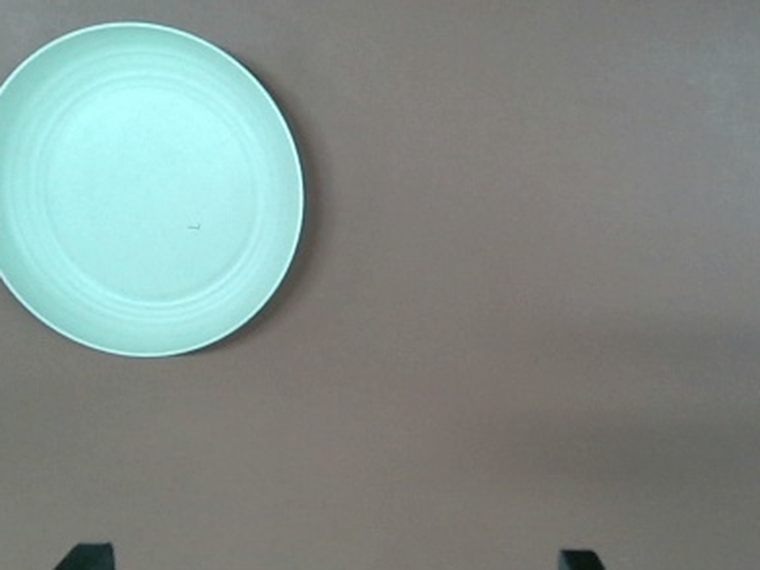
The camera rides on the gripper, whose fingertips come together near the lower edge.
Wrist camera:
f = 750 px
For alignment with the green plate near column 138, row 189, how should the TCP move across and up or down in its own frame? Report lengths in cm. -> left: 16.6 / up: 8.8
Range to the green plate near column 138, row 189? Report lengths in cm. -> 53.2
